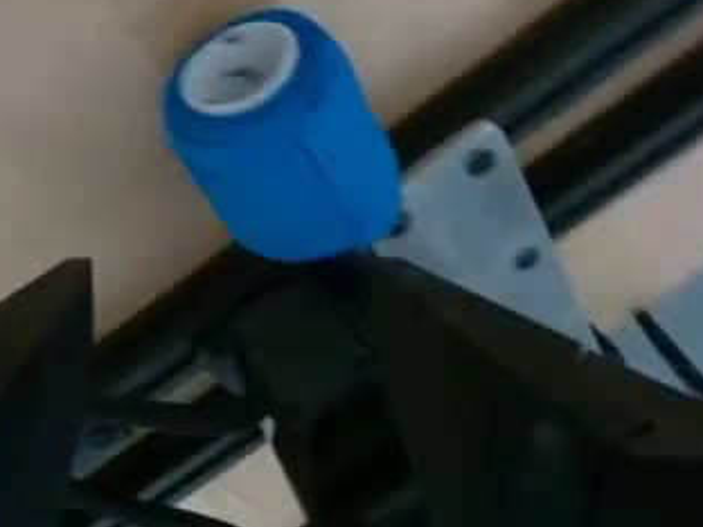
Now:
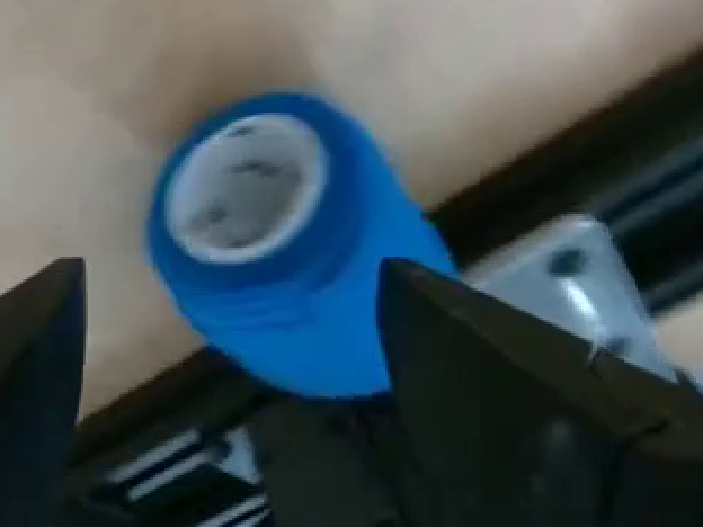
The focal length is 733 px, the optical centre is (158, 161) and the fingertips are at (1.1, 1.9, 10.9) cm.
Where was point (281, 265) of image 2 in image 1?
[267, 111]
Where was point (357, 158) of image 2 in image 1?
[322, 44]
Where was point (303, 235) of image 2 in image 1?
[289, 88]
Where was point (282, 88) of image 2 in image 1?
[263, 9]
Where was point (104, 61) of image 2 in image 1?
out of view
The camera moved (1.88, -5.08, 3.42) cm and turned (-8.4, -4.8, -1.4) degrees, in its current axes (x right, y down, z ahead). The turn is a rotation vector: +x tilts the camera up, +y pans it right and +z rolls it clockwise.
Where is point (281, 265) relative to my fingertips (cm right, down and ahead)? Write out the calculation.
Same point in image 1: (267, 111)
Lens distortion: small
Corrected for the turn = (267, 111) rotated by (8.4, 4.8, 1.4) degrees = (336, 3)
Shift in y = 3 − 265 = -262 px
Pixels from centre = 3 − 161 = -158 px
Depth = (focal length × move down − pixels from centre × move ahead) ÷ shift = (733 × (-5.08) − (-158) × 3.42) ÷ (-262) = (-3723.64 − (-540.36)) ÷ (-262) = -3183.28 ÷ (-262) = 12.1 cm
Right of the camera = (x − centre x) × depth ÷ focal length = (281 − 158) × 12.1 ÷ 733 = 2.0 cm
Down from the camera = (y − centre y) × depth ÷ focal length = (265 − 161) × 12.1 ÷ 733 = 1.7 cm
Offset = (right, down, depth) − fingertips = (2.0, 1.7, 12.1) − (1.1, 1.9, 10.9) = (0.9, -0.2, 1.2) cm
If I closed now, would that point be between the fingertips? maybe
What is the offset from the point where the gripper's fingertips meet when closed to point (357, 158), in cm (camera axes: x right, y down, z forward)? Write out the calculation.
Same point in image 1: (322, 44)
Lens distortion: small
Corrected for the turn = (322, 44) rotated by (8.4, 4.8, 1.4) degrees = (399, -69)
Shift in y = -69 − 158 = -227 px
Pixels from centre = -69 − 161 = -230 px
Depth = (focal length × move down − pixels from centre × move ahead) ÷ shift = (733 × (-5.08) − (-230) × 3.42) ÷ (-227) = (-3723.64 − (-786.6)) ÷ (-227) = -2937.04 ÷ (-227) = 12.9 cm
Right of the camera = (x − centre x) × depth ÷ focal length = (357 − 158) × 12.9 ÷ 733 = 3.5 cm
Down from the camera = (y − centre y) × depth ÷ focal length = (158 − 161) × 12.9 ÷ 733 = -0.1 cm
Offset = (right, down, depth) − fingertips = (3.5, -0.1, 12.9) − (1.1, 1.9, 10.9) = (2.4, -2.0, 2.0) cm
If I closed now, would that point be between the fingertips? no
